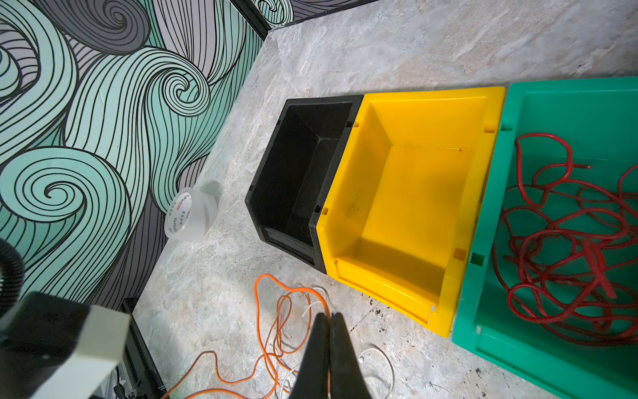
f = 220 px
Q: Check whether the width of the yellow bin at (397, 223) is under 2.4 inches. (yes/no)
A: No
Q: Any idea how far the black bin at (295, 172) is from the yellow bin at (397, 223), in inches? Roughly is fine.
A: About 6 inches
